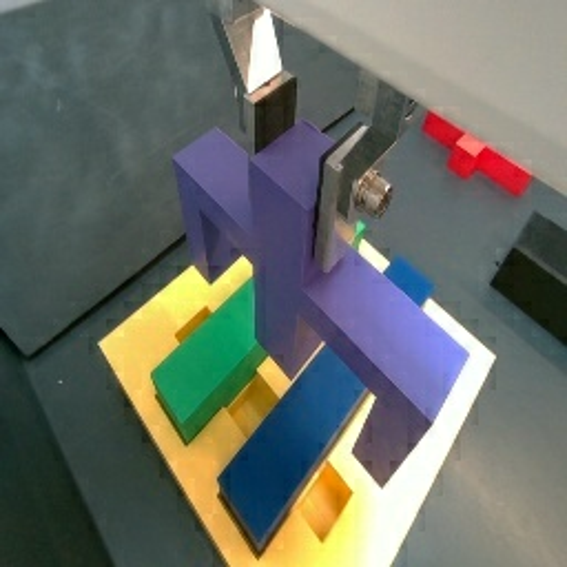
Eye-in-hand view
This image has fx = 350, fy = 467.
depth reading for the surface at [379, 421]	14.9 cm
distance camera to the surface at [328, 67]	51.4 cm
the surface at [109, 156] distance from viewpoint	35.0 cm
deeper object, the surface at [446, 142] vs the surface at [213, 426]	the surface at [446, 142]
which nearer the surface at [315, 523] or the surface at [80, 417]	the surface at [315, 523]
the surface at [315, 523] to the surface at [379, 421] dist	13.1 cm
